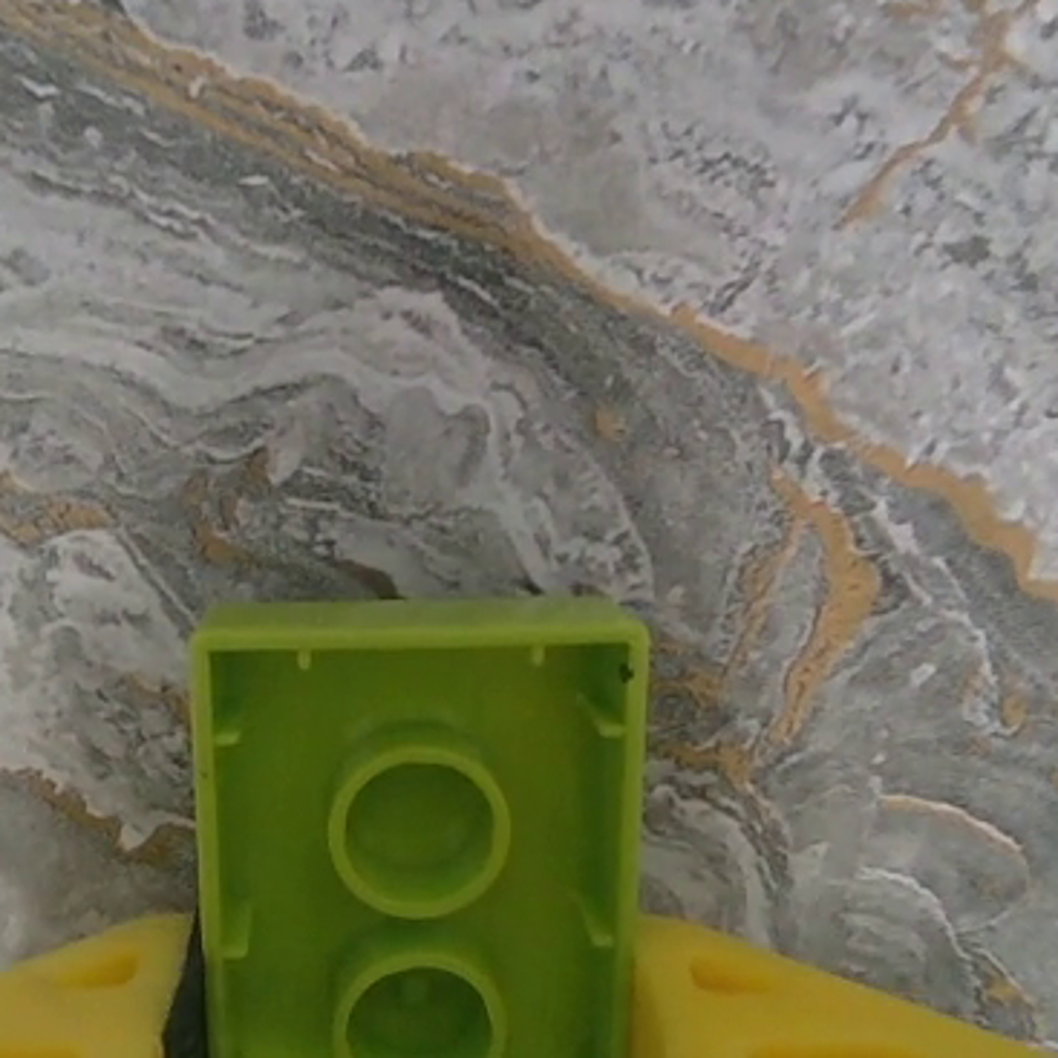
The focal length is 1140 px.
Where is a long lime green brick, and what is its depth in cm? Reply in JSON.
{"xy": [422, 765], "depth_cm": 8.2}
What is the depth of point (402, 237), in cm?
8.7
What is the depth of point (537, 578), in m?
0.092
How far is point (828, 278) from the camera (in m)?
0.089
